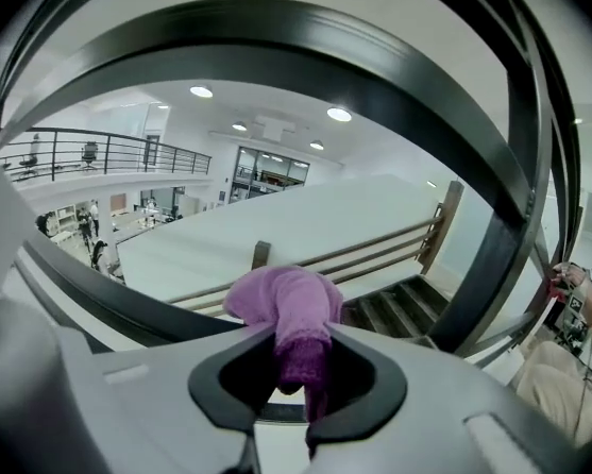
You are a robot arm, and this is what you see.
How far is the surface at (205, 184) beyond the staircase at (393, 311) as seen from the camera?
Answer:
5.38 metres
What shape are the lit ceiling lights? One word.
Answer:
Round
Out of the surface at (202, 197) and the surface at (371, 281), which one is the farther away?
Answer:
the surface at (202, 197)
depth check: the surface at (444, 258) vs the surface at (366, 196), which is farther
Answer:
the surface at (444, 258)
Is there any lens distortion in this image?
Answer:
Yes, it has strong fisheye distortion that makes straight edges look curved.
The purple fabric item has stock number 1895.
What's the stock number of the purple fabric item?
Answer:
Stock number 1895
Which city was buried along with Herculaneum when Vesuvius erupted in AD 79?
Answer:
Pompeii was buried in that eruption.
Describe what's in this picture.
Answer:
A gripper holds a purple fabric item in front of black metal bars, with stairs, a railed upper level and a bright white interior beyond.
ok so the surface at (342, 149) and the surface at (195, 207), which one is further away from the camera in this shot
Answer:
the surface at (195, 207)
